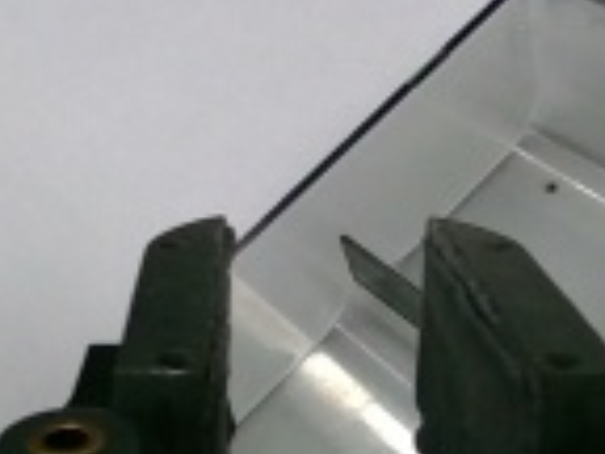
Seen from the camera, the point at <342, 443> lies at a depth of 0.18 meters.
The picture puts the point at <262, 107> at a depth of 0.24 meters.
From the viewpoint of this photo, the point at <502, 102> is 0.19 meters away.
The point at <48, 136> appears at a camera distance of 0.26 meters.
Measured from the camera, the point at <102, 212> is 0.24 meters away.
